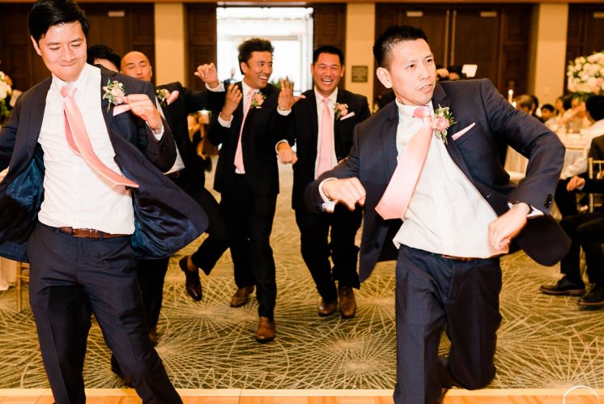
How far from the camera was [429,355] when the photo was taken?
2240 millimetres

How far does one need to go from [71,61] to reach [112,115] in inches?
9.1

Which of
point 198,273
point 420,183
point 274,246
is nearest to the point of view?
point 420,183

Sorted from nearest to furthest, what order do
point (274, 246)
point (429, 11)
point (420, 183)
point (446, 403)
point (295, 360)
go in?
point (420, 183), point (446, 403), point (295, 360), point (274, 246), point (429, 11)

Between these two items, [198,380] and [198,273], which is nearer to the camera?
[198,380]

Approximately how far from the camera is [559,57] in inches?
473

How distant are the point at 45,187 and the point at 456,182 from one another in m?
1.52

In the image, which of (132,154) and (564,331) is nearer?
(132,154)

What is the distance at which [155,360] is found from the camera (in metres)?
2.58

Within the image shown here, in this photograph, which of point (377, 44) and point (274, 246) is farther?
point (274, 246)

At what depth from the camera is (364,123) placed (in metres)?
2.48

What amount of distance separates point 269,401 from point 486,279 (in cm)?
137

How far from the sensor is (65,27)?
7.39 feet

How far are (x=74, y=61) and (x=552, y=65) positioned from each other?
444 inches

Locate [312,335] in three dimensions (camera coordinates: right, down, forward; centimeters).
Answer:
(6, 84, 410)

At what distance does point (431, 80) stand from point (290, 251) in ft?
13.4

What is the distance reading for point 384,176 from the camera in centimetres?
235

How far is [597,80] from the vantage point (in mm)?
8027

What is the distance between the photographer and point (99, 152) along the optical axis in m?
2.38

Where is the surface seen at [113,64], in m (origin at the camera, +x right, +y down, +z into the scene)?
(-1.05, -0.77, 3.64)

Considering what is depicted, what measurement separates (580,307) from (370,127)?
300cm

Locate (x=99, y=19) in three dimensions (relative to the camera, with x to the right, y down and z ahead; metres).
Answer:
(-3.81, -3.44, 12.22)

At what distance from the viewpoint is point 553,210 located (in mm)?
7554
